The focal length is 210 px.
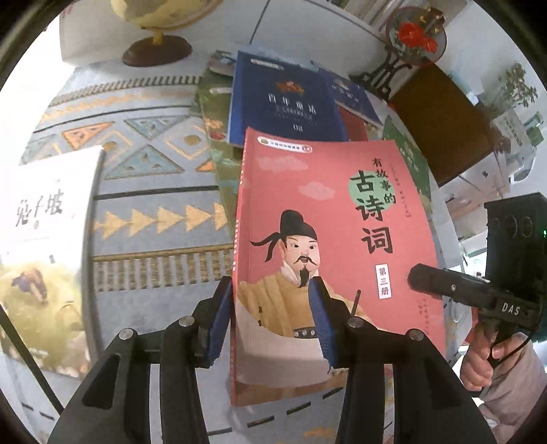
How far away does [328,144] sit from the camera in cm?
20.2

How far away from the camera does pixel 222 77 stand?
25.9 cm

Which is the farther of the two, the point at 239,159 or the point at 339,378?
the point at 239,159

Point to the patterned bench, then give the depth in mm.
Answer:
(143, 211), 165 mm

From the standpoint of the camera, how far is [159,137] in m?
0.20

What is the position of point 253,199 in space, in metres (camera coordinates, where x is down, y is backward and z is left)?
(-0.020, -0.152, 0.013)

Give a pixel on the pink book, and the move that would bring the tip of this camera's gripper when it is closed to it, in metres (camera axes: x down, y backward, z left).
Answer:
(334, 239), offset (-0.025, -0.025, -0.049)

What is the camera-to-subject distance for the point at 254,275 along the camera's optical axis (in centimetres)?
12.9

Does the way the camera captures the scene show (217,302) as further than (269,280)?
No

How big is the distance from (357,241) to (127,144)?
0.822 feet

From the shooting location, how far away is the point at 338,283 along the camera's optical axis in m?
0.14

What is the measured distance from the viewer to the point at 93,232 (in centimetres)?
13.9

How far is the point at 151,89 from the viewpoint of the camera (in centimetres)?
21.7

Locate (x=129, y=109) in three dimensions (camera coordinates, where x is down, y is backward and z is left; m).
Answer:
(-0.153, -0.194, 0.184)

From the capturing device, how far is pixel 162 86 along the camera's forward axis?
0.739 feet

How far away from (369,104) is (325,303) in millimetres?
495

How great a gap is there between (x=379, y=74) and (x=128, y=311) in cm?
75.2

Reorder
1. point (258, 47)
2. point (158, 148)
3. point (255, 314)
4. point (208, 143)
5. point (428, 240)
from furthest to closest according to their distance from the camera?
point (258, 47) → point (208, 143) → point (158, 148) → point (428, 240) → point (255, 314)

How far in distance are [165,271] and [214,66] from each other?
31.3 centimetres
